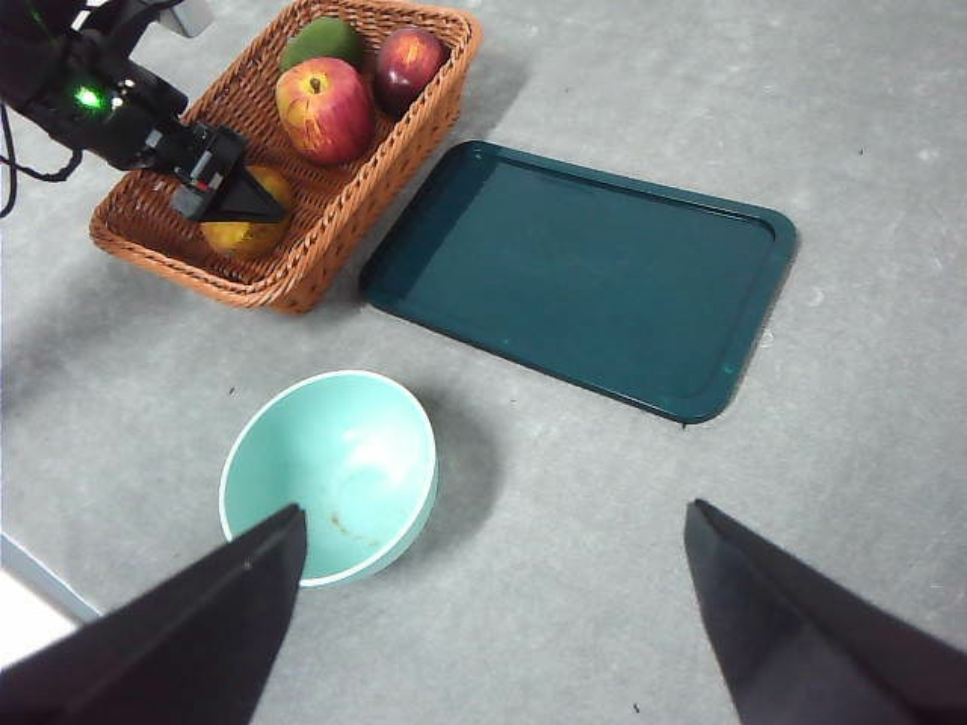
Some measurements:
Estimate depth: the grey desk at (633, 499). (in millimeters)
About 378 millimetres.
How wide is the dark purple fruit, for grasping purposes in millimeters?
About 60 millimetres.
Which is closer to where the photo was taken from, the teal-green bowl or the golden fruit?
The teal-green bowl.
